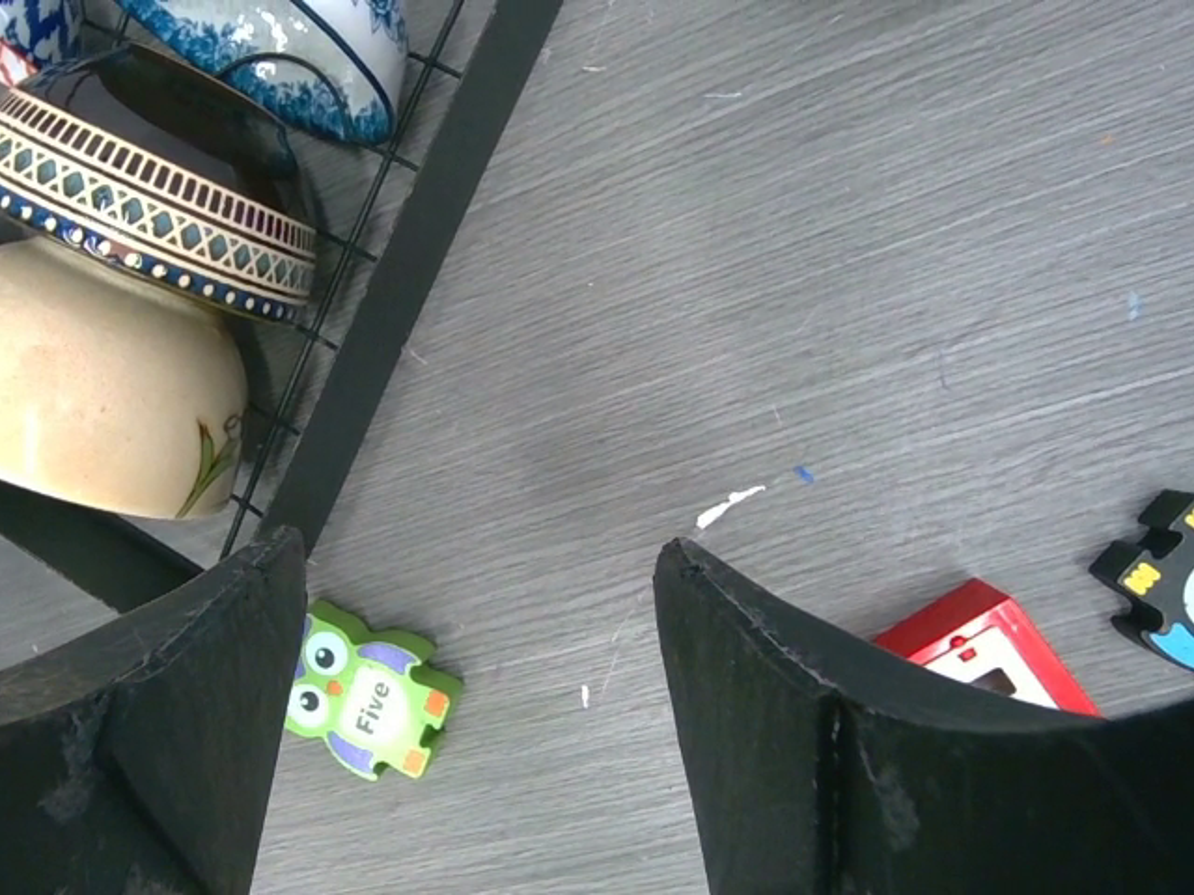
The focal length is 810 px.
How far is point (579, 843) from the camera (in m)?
0.310
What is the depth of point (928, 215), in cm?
27.1
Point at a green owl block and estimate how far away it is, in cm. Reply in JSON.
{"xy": [368, 698], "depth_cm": 30.7}
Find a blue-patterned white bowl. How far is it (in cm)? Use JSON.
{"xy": [368, 38], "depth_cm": 24.3}
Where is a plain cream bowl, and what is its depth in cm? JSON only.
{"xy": [60, 373], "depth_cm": 22.5}
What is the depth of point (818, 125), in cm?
27.8
